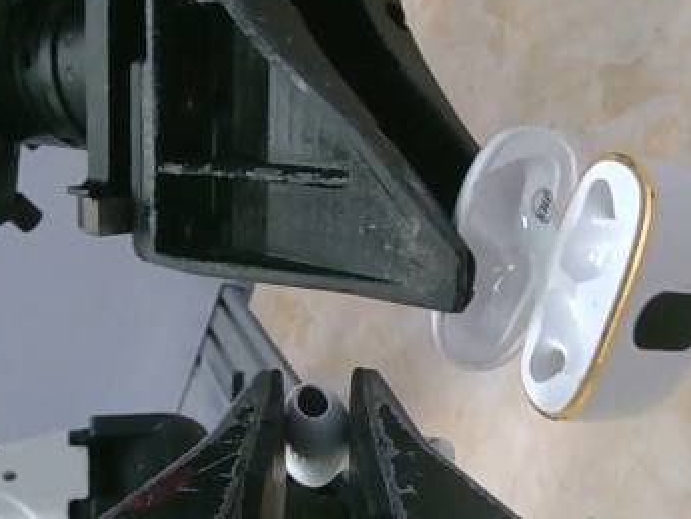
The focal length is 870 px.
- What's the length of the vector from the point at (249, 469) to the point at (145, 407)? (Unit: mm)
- 713 millimetres
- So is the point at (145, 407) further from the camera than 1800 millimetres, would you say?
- No
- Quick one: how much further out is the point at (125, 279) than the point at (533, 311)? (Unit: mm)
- 561 millimetres
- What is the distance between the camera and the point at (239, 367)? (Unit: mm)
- 698 millimetres
